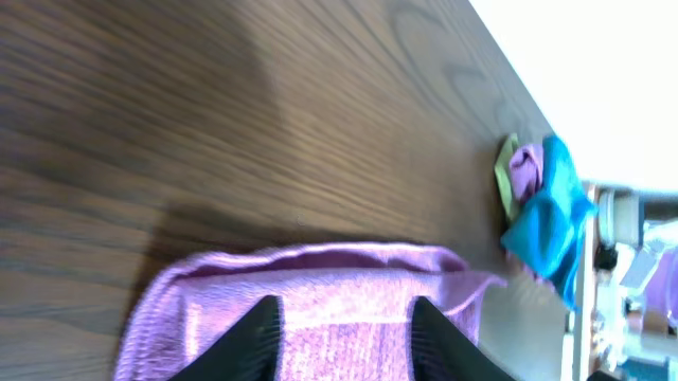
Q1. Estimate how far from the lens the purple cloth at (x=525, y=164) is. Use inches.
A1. 17.0 in

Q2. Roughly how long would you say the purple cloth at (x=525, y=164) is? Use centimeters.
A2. 7.4 cm

